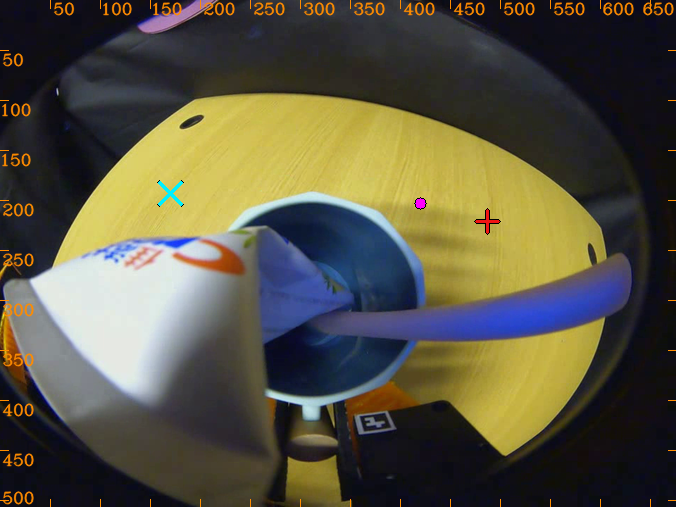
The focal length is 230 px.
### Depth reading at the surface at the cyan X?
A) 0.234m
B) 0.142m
A)

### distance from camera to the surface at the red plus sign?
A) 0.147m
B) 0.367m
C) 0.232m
C)

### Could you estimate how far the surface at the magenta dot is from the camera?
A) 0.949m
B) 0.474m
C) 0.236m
C)

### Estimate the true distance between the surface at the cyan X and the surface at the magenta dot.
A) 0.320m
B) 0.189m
A)

